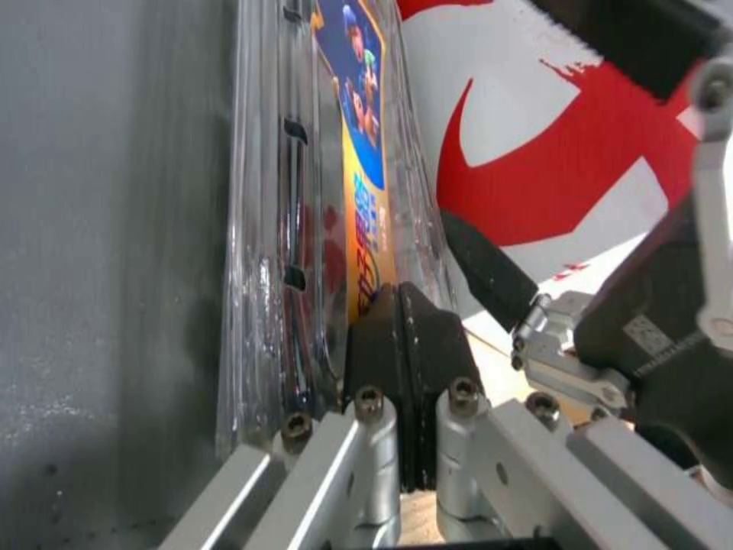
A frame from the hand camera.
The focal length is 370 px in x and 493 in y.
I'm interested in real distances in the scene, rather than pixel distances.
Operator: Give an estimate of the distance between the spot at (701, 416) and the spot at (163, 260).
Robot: Approx. 167 mm
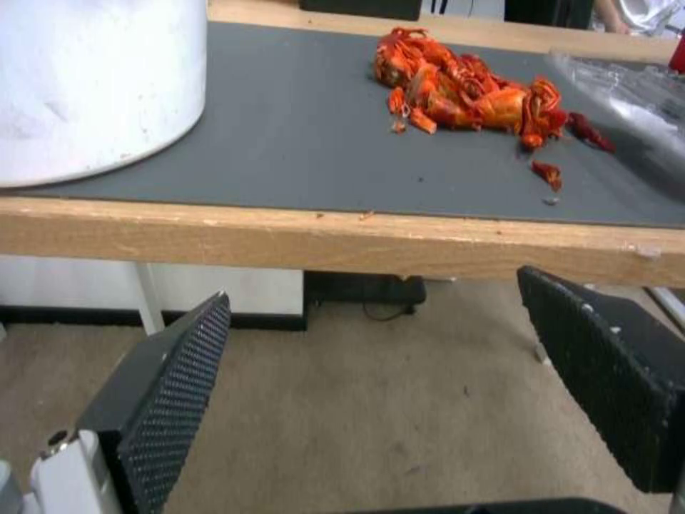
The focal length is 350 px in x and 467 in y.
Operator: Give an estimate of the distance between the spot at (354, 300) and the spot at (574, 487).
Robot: Approx. 719 mm
